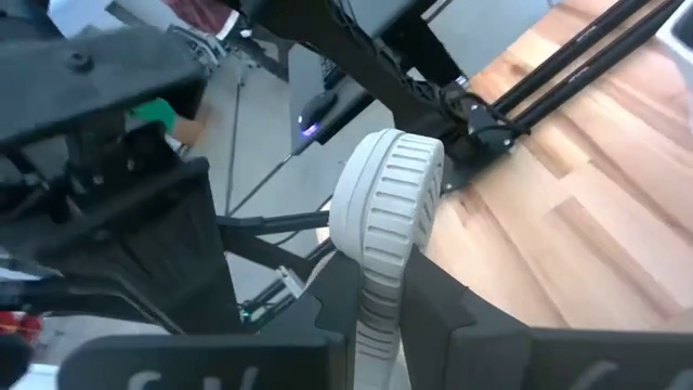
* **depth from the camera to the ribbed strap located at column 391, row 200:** 93 mm
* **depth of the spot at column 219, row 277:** 139 mm
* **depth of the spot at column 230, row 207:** 3549 mm
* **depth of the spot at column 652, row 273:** 353 mm
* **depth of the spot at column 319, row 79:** 949 mm
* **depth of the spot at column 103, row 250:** 115 mm
